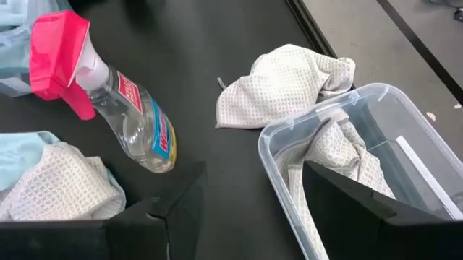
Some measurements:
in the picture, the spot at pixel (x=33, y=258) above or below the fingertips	below
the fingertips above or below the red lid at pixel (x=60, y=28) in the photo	below
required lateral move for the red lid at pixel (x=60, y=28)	left
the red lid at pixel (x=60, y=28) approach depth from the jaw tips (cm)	9.8
